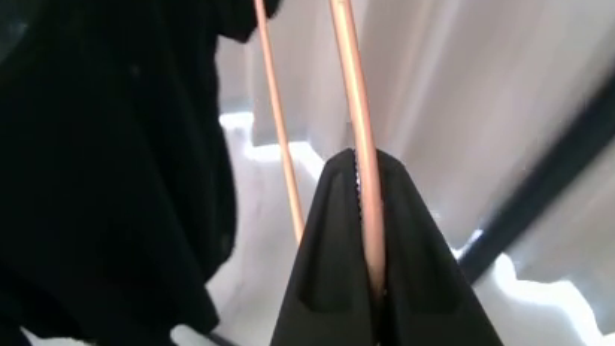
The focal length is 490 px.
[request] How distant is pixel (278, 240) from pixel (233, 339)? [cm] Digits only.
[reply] 27.2
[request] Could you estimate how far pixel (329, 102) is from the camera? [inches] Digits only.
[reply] 47.8
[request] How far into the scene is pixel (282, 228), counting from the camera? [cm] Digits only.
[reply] 128.8
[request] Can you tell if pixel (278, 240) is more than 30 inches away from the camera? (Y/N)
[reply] Y
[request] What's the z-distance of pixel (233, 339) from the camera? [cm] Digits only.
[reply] 112.2
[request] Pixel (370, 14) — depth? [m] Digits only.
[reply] 0.972
